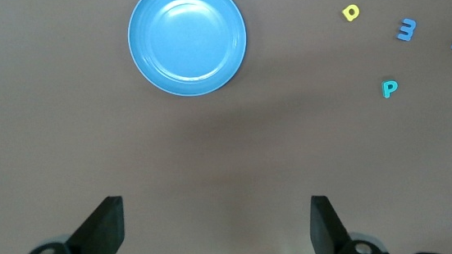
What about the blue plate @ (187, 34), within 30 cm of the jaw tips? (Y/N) N.
